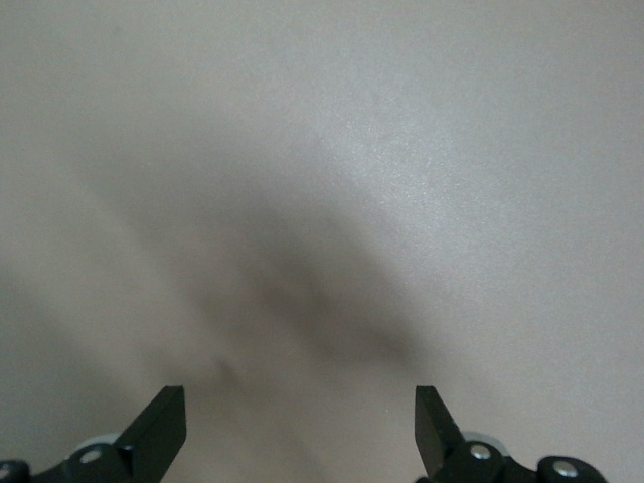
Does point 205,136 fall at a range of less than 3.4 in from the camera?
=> No.
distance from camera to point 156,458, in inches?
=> About 4.9 in.
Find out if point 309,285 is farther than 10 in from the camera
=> No.
